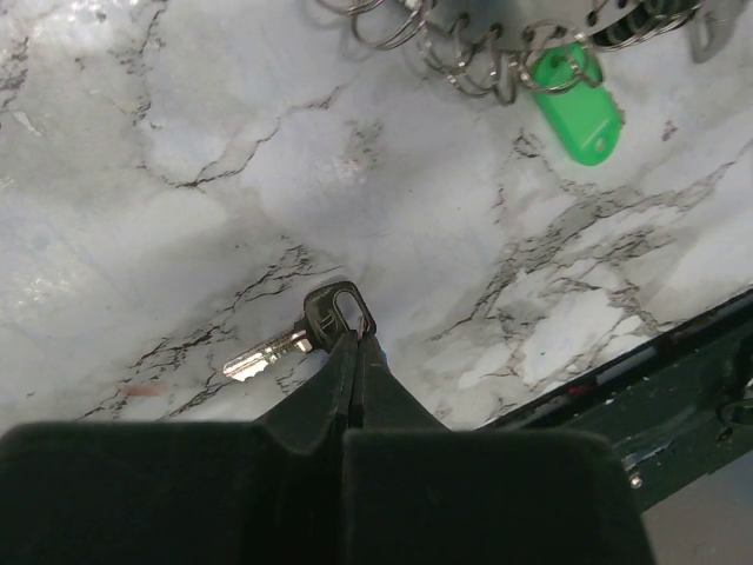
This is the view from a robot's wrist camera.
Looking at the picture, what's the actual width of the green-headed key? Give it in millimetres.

Probably around 23 millimeters.

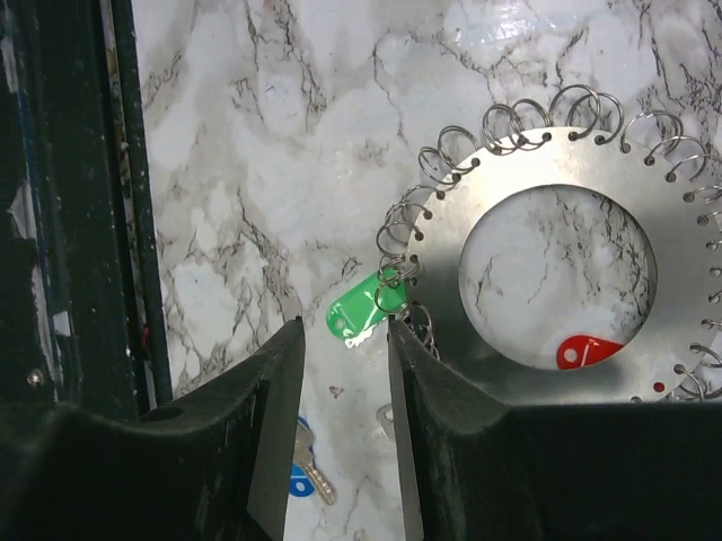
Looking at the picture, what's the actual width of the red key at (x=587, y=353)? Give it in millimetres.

Probably around 14 millimeters.

